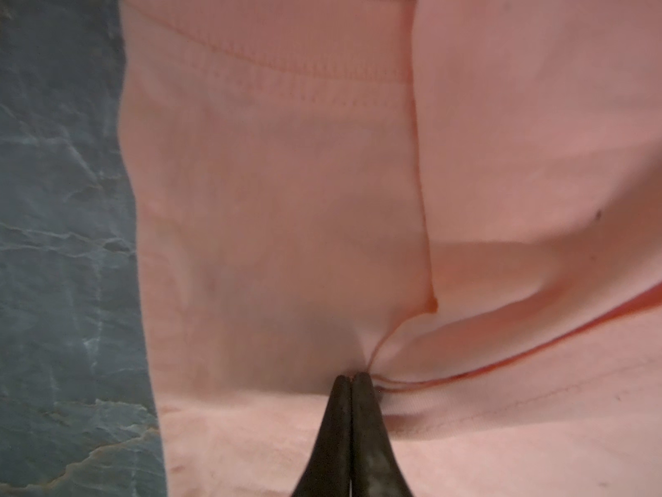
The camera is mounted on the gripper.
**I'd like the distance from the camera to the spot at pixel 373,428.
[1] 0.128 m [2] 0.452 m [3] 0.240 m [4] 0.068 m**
[4] 0.068 m

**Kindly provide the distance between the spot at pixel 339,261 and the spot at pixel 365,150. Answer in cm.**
3.1 cm

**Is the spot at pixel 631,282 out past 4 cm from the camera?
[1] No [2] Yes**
[2] Yes

